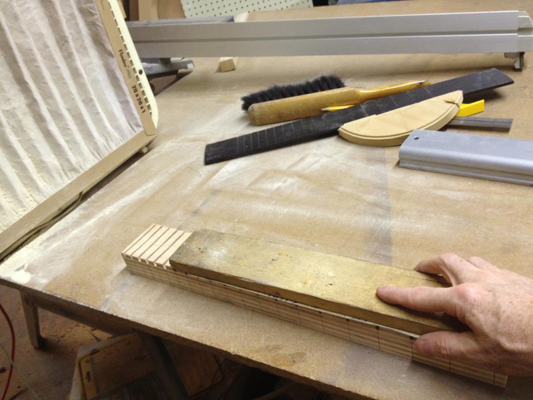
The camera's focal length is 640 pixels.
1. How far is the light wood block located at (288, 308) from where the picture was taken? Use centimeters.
66.6 cm
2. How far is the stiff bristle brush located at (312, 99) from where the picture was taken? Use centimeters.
97.8 cm
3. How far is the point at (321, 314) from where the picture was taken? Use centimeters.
64.7 cm
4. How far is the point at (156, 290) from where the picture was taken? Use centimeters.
75.1 cm
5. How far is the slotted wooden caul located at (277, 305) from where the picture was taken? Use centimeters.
67.3 cm
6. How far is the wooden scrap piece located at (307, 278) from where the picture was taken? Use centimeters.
65.6 cm
